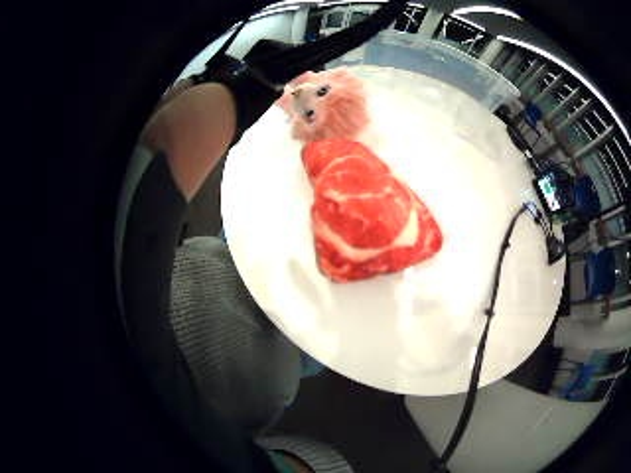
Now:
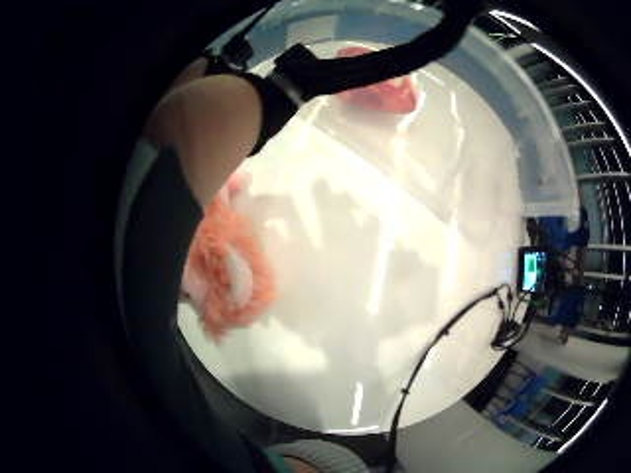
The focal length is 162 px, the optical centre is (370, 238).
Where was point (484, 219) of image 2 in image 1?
[488, 143]
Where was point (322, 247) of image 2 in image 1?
[391, 136]
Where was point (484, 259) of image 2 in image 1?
[501, 167]
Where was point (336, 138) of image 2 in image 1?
[385, 99]
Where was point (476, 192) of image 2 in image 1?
[476, 128]
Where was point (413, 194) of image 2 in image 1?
[436, 122]
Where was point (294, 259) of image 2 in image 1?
[373, 141]
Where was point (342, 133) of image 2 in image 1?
[388, 98]
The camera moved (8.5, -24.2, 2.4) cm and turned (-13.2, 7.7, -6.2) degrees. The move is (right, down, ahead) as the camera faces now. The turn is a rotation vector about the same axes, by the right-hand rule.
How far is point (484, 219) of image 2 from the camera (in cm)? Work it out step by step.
Match in image 1: (488, 143)
Lens distortion: too large to triangulate
Depth by eye ≈ 24.9 cm
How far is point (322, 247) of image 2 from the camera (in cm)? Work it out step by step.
Match in image 1: (391, 136)
Lens distortion: too large to triangulate
Depth by eye ≈ 18.4 cm
